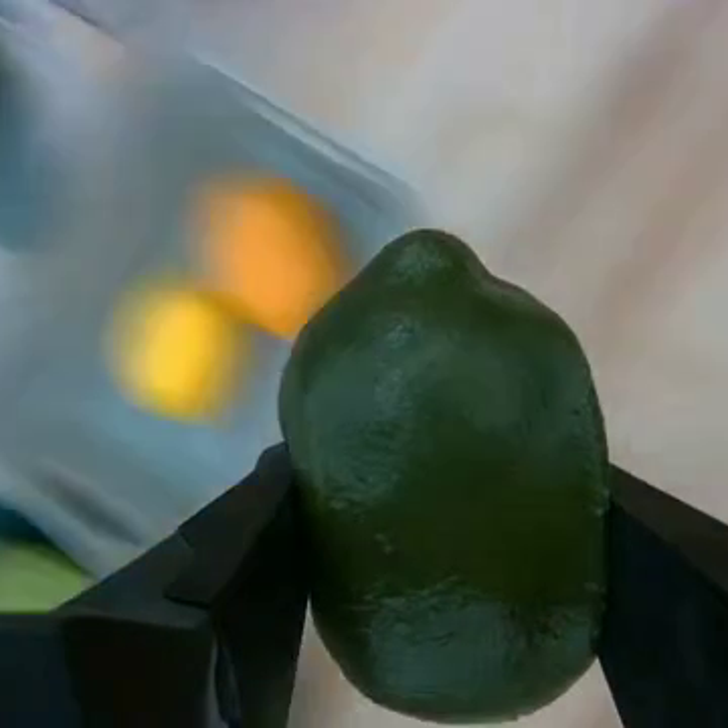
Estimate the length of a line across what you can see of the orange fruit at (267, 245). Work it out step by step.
Physical size ≈ 5.7 cm
Edges: (228, 296), (308, 194)
Size in pixels = sqrt((308 - 228)^2 + (296 - 194)^2) = 130 px
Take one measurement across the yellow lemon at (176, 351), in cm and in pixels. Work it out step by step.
Physical size ≈ 6.0 cm
Edges: (157, 413), (197, 290)
Size in pixels = sqrt((197 - 157)^2 + (413 - 290)^2) = 129 px
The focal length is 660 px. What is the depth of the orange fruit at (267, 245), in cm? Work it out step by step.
Distance from the camera = focal length * physical size / size in pixels = 660 * 5.7 / 130 = 28.9 cm
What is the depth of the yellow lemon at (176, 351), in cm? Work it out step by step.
Distance from the camera = focal length * physical size / size in pixels = 660 * 6.0 / 129 = 30.7 cm
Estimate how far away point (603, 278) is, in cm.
30.1
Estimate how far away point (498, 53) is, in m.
0.313
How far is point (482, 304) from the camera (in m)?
0.086
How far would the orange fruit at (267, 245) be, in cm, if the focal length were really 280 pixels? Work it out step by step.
Distance from the camera = focal length * physical size / size in pixels = 280 * 5.7 / 130 = 12.3 cm
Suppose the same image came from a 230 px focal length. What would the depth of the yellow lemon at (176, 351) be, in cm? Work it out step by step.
Distance from the camera = focal length * physical size / size in pixels = 230 * 6.0 / 129 = 10.7 cm
